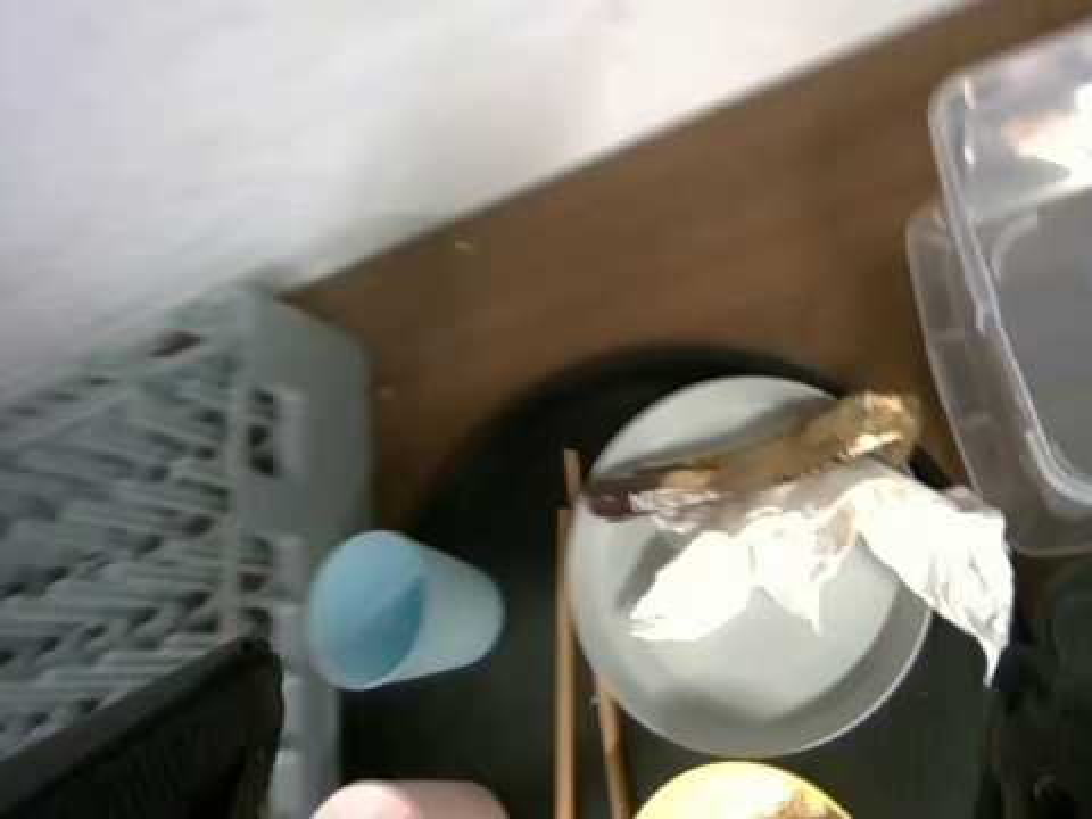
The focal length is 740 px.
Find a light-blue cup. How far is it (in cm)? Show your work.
Position in the image: (406, 588)
Opposite edges: (308, 610), (501, 610)
Span in the image = 501 - 308 = 193 px
Real span ≈ 10.2 cm
Depth = focal length * real span / span in the image = 740 * 10.2 / 193 = 39.1 cm
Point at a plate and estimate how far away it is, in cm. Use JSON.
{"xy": [756, 692], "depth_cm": 36.2}
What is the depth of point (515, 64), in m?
0.440
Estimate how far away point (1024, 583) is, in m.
0.331
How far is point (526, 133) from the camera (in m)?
0.490
